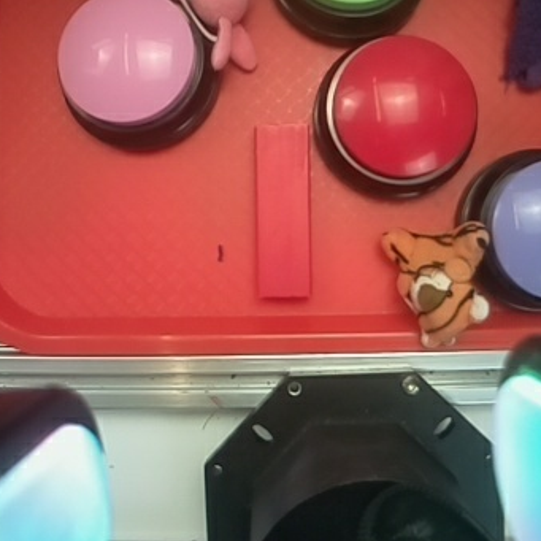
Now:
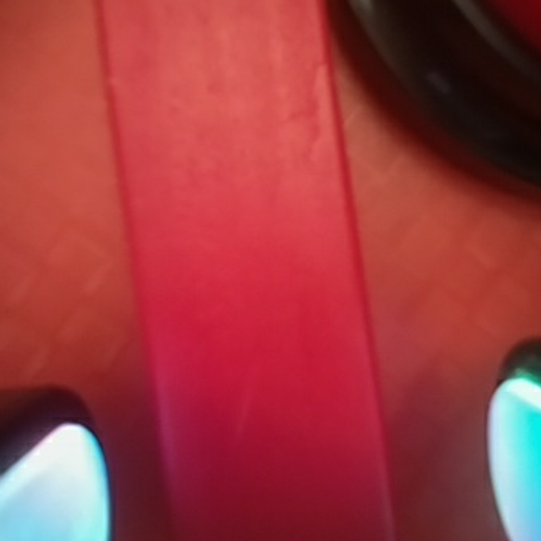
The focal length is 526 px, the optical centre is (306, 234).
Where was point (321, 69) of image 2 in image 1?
[306, 155]
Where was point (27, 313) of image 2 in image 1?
[222, 207]
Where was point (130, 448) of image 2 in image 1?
[244, 248]
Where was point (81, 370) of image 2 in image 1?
[234, 225]
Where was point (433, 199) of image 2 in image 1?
[336, 191]
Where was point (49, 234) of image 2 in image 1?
[230, 187]
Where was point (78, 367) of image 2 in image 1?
[233, 224]
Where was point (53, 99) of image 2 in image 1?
[236, 151]
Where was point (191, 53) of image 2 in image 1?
[275, 147]
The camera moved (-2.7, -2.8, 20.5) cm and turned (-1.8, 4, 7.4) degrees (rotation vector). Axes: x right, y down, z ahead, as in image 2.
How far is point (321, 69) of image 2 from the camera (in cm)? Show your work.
Match in image 1: (306, 155)
Lens distortion: small
With the camera's turn undone = (306, 155) rotated by (1.8, -4, -7.4) degrees = (258, 141)
Parallax in y = 141 - 69 = 72 px
Pixels from centre = 141 - 234 = -93 px
Depth = (focal length * move down - pixels from centre * move ahead) / parallax = (526 * (-2.8) - (-93) * 20.5) / 72 = (-1472.8 - (-1906.5)) / 72 = 433.7 / 72 = 6.0 cm
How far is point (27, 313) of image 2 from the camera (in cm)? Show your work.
Match in image 1: (222, 207)
Lens distortion: too large to triangulate
Depth ~ 7.5 cm
